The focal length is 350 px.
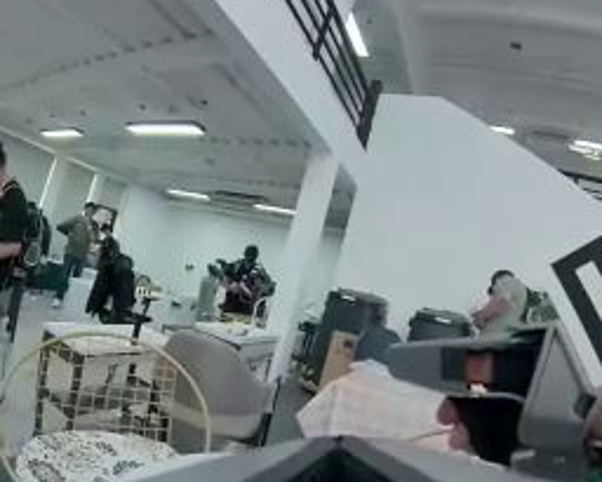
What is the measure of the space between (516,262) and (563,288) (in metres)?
3.942

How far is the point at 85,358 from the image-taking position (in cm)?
149.3

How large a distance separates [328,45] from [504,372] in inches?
148.77

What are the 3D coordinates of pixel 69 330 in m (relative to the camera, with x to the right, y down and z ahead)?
(-1.263, 0.463, 1.734)

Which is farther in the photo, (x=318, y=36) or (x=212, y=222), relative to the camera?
(x=212, y=222)

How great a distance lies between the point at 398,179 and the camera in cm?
412.1

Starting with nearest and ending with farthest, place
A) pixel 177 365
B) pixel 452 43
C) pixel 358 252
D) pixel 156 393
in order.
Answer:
pixel 177 365, pixel 156 393, pixel 358 252, pixel 452 43

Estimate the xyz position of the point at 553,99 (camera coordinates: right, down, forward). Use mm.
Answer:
(5255, -3104, 6203)

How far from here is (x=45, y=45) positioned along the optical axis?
297.2 cm

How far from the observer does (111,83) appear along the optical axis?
359.3 centimetres

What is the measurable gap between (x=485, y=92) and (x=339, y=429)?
7.841m

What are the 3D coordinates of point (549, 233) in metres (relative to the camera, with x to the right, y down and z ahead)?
(2.691, -0.112, 3.331)

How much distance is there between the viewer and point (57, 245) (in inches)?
215.85

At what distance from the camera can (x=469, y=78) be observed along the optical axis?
663.3cm

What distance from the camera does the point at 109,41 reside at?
109.75 inches

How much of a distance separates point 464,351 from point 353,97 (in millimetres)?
4475

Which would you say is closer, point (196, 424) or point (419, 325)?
point (196, 424)

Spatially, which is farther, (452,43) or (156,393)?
(452,43)

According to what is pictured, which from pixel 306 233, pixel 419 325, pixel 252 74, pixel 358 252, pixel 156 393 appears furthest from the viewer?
pixel 358 252

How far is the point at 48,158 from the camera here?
5598 mm

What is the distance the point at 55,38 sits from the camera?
2835mm

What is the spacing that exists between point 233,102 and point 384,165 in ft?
6.255

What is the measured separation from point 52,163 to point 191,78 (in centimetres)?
413.3
